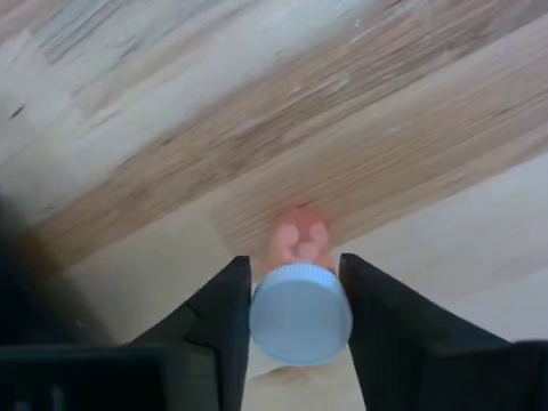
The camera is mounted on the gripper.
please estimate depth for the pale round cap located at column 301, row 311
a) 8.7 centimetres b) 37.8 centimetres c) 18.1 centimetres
a) 8.7 centimetres

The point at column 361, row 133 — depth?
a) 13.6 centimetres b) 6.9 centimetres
a) 13.6 centimetres

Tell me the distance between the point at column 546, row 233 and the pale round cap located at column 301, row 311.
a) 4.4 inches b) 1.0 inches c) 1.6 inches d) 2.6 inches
a) 4.4 inches

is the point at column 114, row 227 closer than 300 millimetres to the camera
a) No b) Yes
b) Yes

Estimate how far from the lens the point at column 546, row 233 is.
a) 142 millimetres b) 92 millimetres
a) 142 millimetres

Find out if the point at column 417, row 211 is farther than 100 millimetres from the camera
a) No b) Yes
b) Yes

